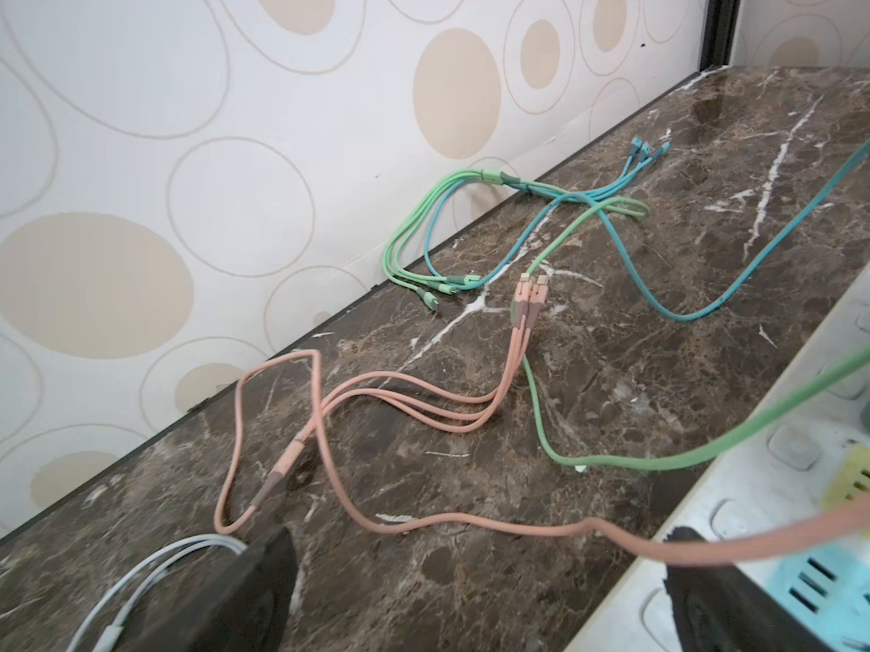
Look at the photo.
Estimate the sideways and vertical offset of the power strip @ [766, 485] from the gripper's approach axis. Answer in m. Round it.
The gripper should go 0.11 metres to the right and 0.03 metres down.
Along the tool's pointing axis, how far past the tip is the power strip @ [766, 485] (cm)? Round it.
About 4 centimetres.
